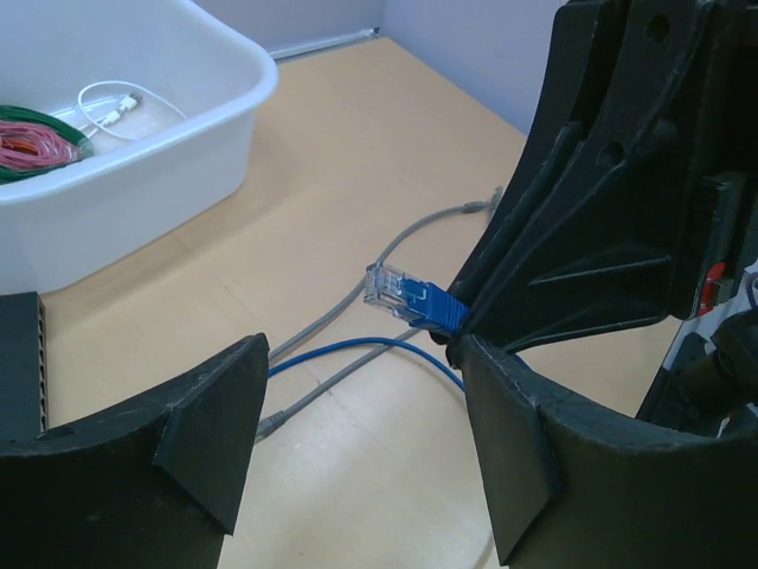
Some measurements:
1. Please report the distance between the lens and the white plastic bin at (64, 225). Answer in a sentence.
The range from the camera to the white plastic bin at (64, 225) is 35.6 cm.
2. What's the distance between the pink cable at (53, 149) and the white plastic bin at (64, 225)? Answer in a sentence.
The pink cable at (53, 149) and the white plastic bin at (64, 225) are 18.4 cm apart.
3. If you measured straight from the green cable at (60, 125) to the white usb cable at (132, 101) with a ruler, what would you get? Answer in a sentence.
The white usb cable at (132, 101) lies at a distance from the green cable at (60, 125) of about 9.6 cm.
